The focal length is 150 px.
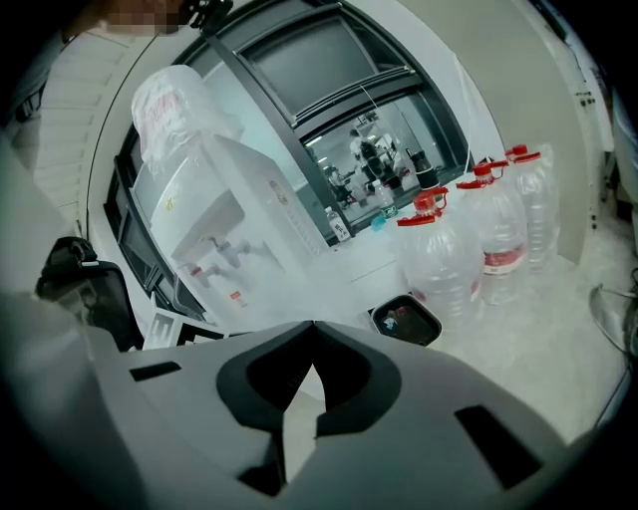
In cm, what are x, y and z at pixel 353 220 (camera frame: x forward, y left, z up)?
(95.7, -23.5, 19.1)

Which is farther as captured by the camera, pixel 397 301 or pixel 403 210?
pixel 403 210

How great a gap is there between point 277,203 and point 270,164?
16.0 cm

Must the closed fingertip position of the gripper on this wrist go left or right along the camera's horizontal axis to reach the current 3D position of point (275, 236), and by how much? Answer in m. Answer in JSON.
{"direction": "left", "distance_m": 0.060}

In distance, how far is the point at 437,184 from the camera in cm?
56.6

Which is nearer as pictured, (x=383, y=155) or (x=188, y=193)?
(x=188, y=193)

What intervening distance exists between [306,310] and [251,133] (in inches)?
40.38

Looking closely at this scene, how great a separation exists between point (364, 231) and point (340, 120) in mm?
665

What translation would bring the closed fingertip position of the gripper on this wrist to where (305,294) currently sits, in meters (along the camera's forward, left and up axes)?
(0.171, 0.015, -0.031)

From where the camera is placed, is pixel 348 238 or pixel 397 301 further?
pixel 348 238

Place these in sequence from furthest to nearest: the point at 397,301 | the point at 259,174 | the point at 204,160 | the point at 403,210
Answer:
the point at 403,210, the point at 397,301, the point at 259,174, the point at 204,160

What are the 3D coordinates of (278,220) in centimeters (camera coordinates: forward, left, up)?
(25.5, 6.7, 5.1)

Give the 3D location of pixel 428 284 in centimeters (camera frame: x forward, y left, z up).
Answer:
(39.5, -33.9, -10.6)

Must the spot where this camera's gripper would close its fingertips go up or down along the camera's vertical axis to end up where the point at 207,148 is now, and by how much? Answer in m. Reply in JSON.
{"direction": "up", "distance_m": 0.212}

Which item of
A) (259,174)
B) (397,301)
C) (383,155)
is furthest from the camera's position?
(383,155)

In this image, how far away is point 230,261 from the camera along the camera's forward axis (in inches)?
9.01

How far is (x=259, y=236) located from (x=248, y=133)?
0.91 meters

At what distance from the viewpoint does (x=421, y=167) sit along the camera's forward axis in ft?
1.84

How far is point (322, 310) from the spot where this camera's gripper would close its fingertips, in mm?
190

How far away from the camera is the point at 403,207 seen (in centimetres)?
77.5

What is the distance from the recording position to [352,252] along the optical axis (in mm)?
704

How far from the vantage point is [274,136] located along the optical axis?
751mm

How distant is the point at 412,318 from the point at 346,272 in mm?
320

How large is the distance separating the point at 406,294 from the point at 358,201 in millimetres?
749

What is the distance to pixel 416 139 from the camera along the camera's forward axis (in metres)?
0.97

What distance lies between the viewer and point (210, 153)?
182mm

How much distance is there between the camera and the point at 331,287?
0.36 metres
